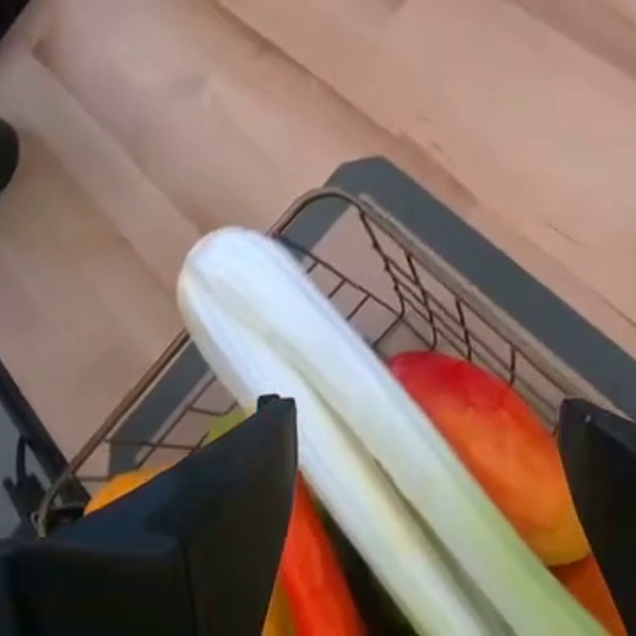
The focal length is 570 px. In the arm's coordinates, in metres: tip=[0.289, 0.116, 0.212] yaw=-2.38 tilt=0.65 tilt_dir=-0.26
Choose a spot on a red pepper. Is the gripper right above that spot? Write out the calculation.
Red pepper: at (313, 594)
Going straight down, the gripper lands at: (532, 425)
Error right in the picture ≈ -0.071 m
Error up in the picture ≈ -0.059 m
Picture right, in the arm's axes = (cos(yaw), sin(yaw)) = (cos(-2.38), sin(-2.38)) = (-0.724, -0.690)
Picture up, in the arm's axes = (-sin(yaw), cos(yaw)) = (0.690, -0.724)
Move = error right · picture right + error up · picture up = -0.071 · (-0.724, -0.690) + (-0.059) · (0.690, -0.724) = (0.011, 0.092) m
Goal = tip + move = (0.289, 0.116) + (0.011, 0.092) = (0.300, 0.208) m
Length of the move = √(0.011² + 0.092²) = 0.093 m
Lined up (within 0.02 m)? 0.093 ≥ 0.02, so no
